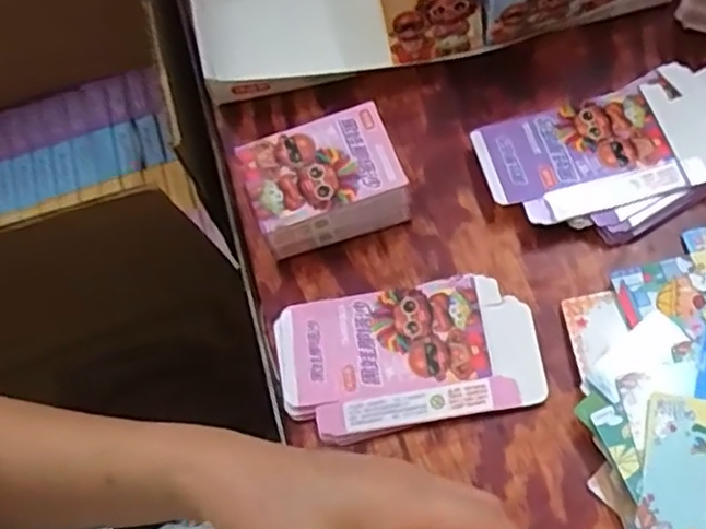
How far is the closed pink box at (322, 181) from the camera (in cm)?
47.8
